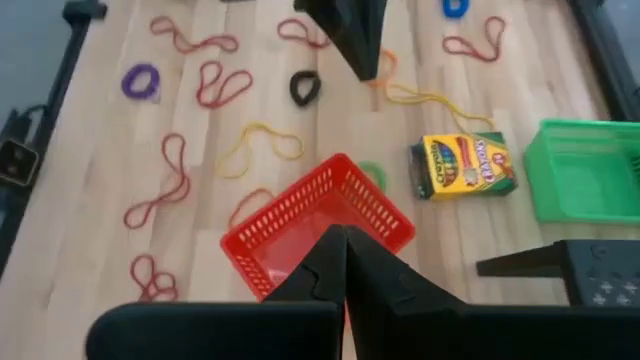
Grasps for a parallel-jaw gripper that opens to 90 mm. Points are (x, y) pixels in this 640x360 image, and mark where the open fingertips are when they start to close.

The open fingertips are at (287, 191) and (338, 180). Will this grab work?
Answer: No

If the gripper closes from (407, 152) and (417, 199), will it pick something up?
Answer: No

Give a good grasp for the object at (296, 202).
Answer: [[270, 186], [307, 221]]

